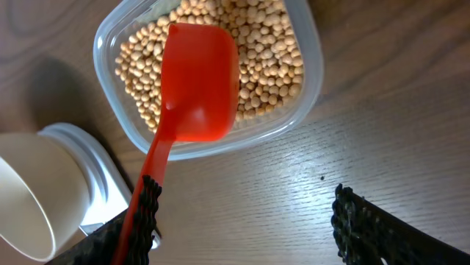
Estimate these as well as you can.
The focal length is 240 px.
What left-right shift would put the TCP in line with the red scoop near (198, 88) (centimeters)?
left 1.9 cm

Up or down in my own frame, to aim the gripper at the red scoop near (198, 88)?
up

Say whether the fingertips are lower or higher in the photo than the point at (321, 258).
higher

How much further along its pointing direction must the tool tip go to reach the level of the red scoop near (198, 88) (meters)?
0.054 m

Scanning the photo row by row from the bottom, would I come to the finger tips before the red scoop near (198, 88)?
yes

